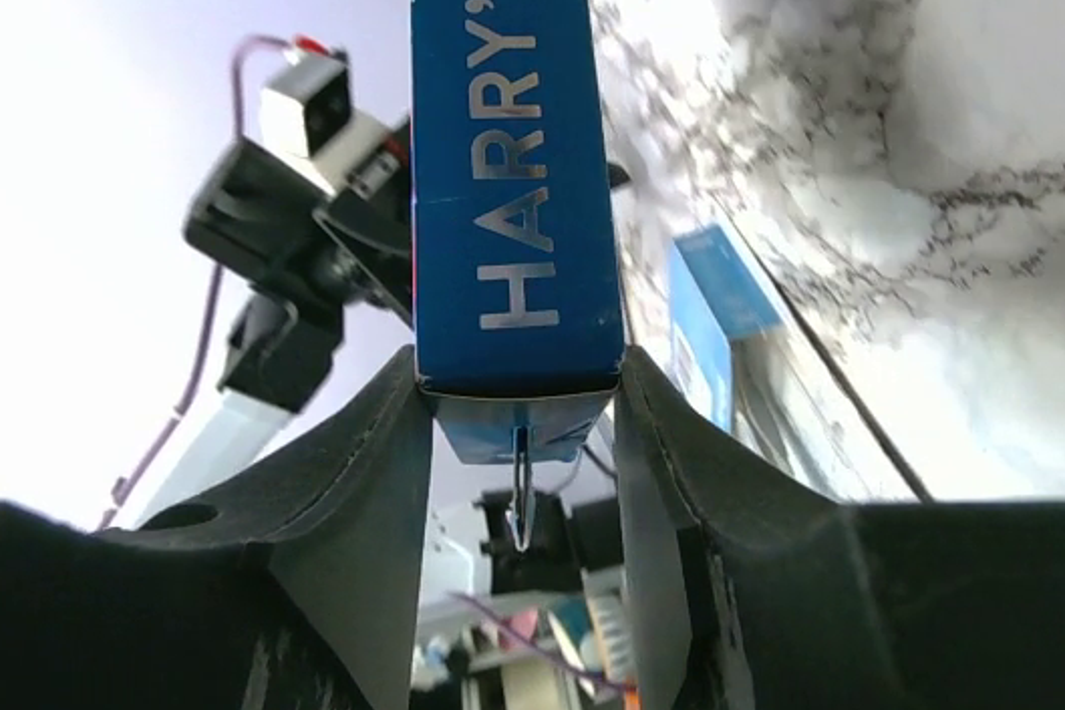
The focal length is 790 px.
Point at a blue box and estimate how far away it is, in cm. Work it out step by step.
Position in the image: (510, 71)
Endpoints: (414, 85), (597, 82)
Span in the image = √((597 - 414)² + (85 - 82)²) = 183 px
Physical span ≈ 3.2 cm
Distance from the camera = focal length × physical span / span in the image = 790 × 3.2 / 183 = 13.8 cm
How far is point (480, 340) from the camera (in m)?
0.125
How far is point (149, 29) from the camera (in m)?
0.804
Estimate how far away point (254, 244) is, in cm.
46.3
